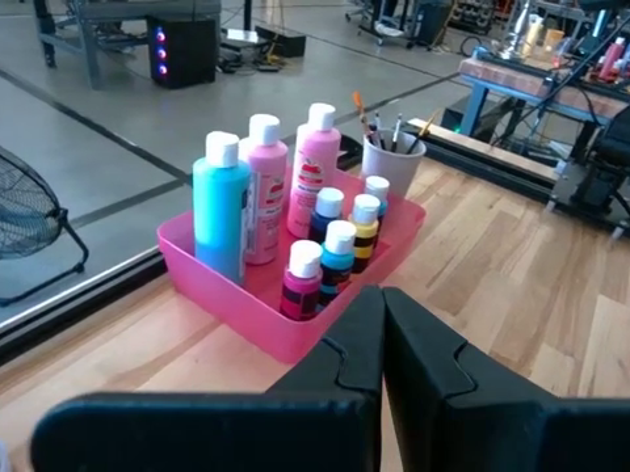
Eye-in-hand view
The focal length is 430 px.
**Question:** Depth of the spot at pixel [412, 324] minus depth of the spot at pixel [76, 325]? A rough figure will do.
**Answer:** That's about -309 millimetres.

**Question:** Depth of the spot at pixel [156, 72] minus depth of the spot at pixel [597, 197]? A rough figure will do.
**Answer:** That's about 2774 millimetres.

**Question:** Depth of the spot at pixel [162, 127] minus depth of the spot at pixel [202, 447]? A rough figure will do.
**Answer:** That's about 2792 millimetres.

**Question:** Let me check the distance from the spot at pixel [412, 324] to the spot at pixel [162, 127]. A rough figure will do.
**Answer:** Roughly 3013 millimetres.

